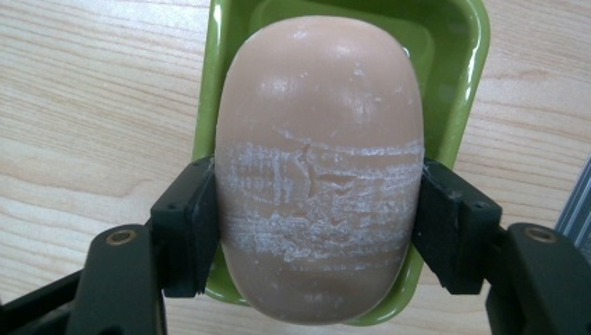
**Question:** distance camera the green dish located at (452, 90)
Answer in a sentence.
**Answer:** The estimated depth of the green dish located at (452, 90) from the camera is 10.8 centimetres.

**Question:** For the spot at pixel (339, 30) and the spot at pixel (499, 48), whose distance to the camera is larger? Answer in a sentence.
**Answer:** Of the spot at pixel (339, 30) and the spot at pixel (499, 48), the more remote from the camera is the spot at pixel (499, 48).

**Question:** What is the depth value of the spot at pixel (361, 124)? Answer in a sentence.
**Answer:** The spot at pixel (361, 124) appears at a camera distance of 7.0 centimetres.

**Question:** Distance between the soap bar located at (319, 168) and the green dish located at (452, 90) please
Answer in a sentence.
**Answer:** The estimated distance from the green dish located at (452, 90) to the soap bar located at (319, 168) is 6.8 centimetres.

**Question:** Distance of the soap bar located at (319, 168) from the lens? Answer in a sentence.
**Answer:** Seen from the camera, the soap bar located at (319, 168) lies at a depth of 7.1 centimetres.

**Question:** Tell me how far into the scene the spot at pixel (236, 105) sits, measured from the camera. Answer in a sentence.
**Answer:** The camera sees the spot at pixel (236, 105) at a depth of 7.4 centimetres.

**Question:** depth of the spot at pixel (310, 116)
Answer in a sentence.
**Answer:** The z-distance from the camera to the spot at pixel (310, 116) is 6.8 centimetres.

**Question:** How far is it from the spot at pixel (301, 137) over to the spot at pixel (361, 124)? Answer in a sentence.
**Answer:** distance from the spot at pixel (301, 137) to the spot at pixel (361, 124) is roughly 1.4 centimetres

